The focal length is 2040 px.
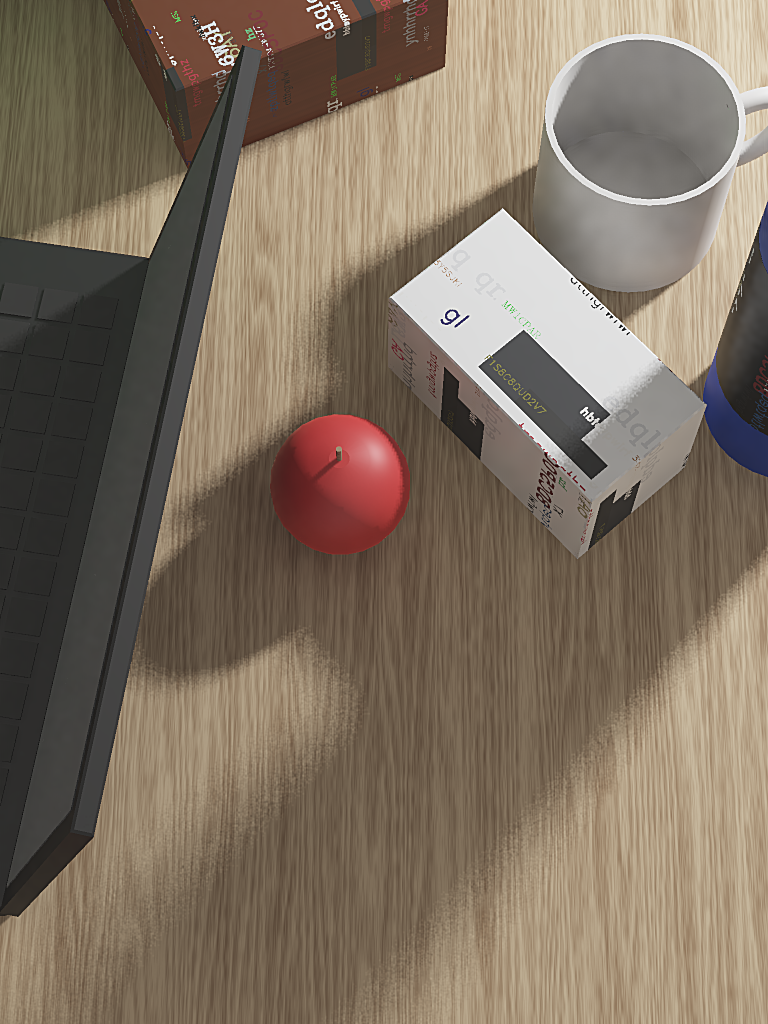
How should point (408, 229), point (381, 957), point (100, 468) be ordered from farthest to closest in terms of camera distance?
1. point (408, 229)
2. point (100, 468)
3. point (381, 957)

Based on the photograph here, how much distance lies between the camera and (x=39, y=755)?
0.848m

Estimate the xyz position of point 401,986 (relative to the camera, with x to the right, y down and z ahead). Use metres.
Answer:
(0.007, 0.197, 0.847)

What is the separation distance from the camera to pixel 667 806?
87.6 centimetres

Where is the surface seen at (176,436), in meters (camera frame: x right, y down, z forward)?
(-0.074, -0.027, 0.729)

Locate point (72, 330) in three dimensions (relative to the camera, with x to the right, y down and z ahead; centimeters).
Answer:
(-14.4, -8.4, 94.7)

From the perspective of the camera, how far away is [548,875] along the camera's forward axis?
2.837 feet

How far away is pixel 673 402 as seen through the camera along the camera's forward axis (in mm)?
872

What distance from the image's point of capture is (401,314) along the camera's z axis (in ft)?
2.924

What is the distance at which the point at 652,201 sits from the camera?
2.939 feet

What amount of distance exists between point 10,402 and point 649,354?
0.953 ft

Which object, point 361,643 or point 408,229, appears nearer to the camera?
point 361,643

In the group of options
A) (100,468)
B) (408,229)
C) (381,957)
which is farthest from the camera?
(408,229)

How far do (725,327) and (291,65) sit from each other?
0.240 meters

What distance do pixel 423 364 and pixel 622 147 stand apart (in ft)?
0.560

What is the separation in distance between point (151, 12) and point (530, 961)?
462mm

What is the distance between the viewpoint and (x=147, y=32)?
0.943 meters

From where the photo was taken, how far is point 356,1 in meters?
0.950

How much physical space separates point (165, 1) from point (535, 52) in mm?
191

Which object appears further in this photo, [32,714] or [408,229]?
[408,229]

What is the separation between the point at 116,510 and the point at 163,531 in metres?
0.126

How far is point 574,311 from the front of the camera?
888mm
